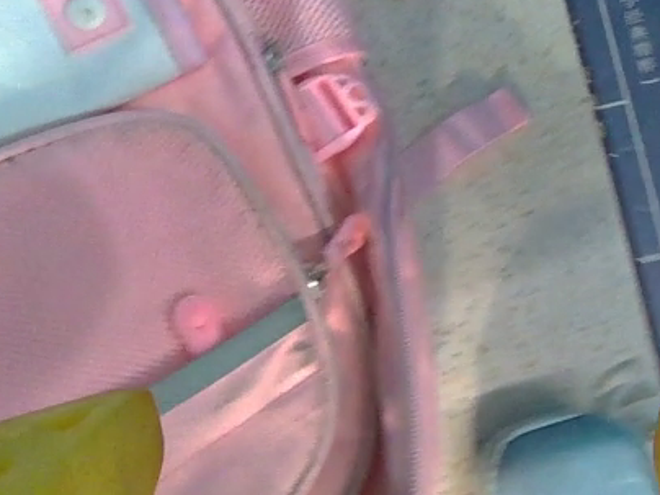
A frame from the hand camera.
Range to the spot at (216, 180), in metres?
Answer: I'd estimate 0.227 m.
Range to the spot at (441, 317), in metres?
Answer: I'd estimate 0.319 m.
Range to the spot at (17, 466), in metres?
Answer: I'd estimate 0.075 m.
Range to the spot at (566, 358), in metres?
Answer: I'd estimate 0.327 m.
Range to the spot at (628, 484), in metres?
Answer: I'd estimate 0.272 m.
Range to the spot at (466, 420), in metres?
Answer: I'd estimate 0.308 m.
